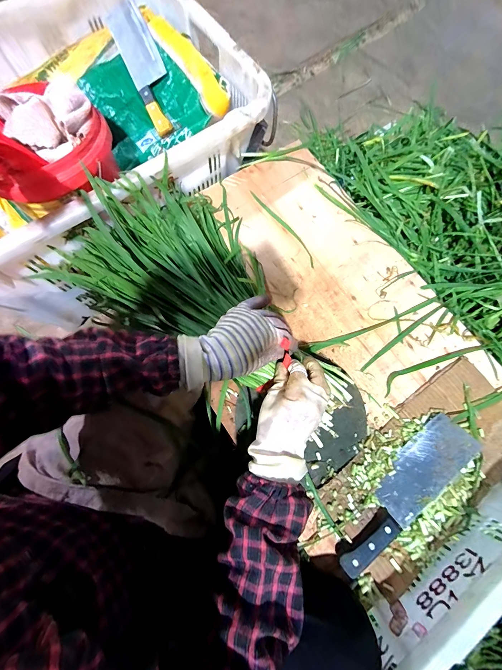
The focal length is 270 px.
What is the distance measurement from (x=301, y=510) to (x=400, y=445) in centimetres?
23.9

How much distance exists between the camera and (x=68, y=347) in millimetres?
276

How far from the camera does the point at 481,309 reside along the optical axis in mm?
516

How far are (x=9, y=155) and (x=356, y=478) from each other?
642mm

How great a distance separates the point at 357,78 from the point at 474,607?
1.365 m

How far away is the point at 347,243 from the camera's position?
51.8 cm

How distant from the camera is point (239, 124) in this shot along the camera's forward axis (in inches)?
17.91

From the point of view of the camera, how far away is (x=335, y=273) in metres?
0.503

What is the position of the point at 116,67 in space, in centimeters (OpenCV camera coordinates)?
(-26.0, -51.7, 51.8)

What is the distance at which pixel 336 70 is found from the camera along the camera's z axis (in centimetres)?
93.9

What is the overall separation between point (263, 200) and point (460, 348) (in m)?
0.455

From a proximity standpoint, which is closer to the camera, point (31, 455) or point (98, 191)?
point (31, 455)

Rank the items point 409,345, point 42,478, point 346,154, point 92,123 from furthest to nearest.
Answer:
point 346,154, point 409,345, point 92,123, point 42,478

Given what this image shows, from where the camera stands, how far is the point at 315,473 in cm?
41.4

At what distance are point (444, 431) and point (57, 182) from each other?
68.4 centimetres

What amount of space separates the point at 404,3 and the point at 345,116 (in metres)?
0.647

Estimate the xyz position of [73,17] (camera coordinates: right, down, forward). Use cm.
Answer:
(-35.2, -62.9, 53.0)

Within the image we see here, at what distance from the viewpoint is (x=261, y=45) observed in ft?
3.059

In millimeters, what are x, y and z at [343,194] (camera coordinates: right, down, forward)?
(190, -286, 546)

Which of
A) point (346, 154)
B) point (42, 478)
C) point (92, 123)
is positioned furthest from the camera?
point (346, 154)

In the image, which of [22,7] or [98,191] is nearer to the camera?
[98,191]

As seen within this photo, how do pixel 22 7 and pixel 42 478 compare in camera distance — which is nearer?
pixel 42 478

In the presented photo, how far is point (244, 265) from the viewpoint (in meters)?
0.486
